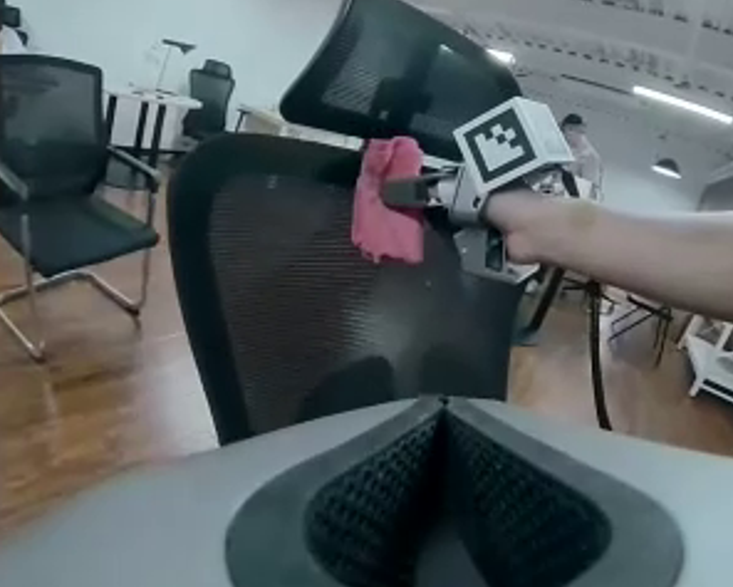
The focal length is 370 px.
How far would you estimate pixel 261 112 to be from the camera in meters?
3.449

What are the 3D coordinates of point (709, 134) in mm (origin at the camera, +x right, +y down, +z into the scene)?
(3985, -1738, 2994)

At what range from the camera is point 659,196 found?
3603 mm

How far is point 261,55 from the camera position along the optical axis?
348.4 centimetres

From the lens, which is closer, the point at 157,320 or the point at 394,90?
the point at 394,90

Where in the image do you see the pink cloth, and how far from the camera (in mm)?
(387,201), 389 mm

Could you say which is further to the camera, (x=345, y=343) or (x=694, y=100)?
(x=694, y=100)

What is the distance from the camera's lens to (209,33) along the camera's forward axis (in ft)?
9.870

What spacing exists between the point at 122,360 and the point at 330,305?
4.271 feet

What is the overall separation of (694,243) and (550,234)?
11.4 centimetres

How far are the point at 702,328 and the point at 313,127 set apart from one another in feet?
12.344

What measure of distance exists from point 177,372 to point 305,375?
1.211m

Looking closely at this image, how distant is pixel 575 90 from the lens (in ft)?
12.380

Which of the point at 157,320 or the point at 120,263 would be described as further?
the point at 120,263

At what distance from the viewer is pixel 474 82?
398mm

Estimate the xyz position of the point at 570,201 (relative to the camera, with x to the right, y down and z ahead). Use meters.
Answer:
(0.166, -0.072, 0.269)

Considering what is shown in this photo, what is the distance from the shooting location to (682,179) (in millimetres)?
3382

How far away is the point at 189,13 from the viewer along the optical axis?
278.4cm
